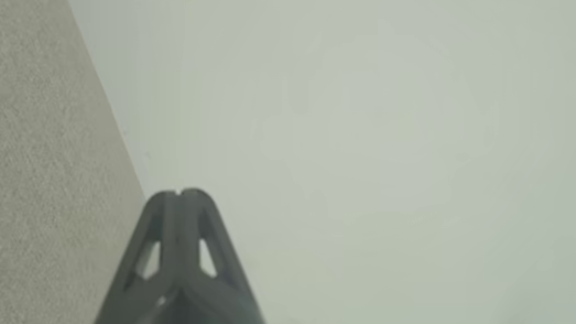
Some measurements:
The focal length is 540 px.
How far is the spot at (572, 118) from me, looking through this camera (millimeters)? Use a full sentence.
From where the picture was taken, the spot at (572, 118) is about 719mm away.

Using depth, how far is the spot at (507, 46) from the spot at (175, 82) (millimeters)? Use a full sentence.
A string stretched from the spot at (507, 46) to the spot at (175, 82) would measure 380mm.

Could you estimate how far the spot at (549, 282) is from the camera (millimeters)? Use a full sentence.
The spot at (549, 282) appears at a camera distance of 892mm.

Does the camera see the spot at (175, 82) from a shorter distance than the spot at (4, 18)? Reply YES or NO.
NO.

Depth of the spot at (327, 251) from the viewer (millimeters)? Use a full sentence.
Along the camera's viewing axis, the spot at (327, 251) is 829mm out.

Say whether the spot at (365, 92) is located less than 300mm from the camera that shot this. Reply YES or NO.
NO.

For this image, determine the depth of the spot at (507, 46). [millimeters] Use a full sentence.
The spot at (507, 46) lies at roughly 655mm from the camera.

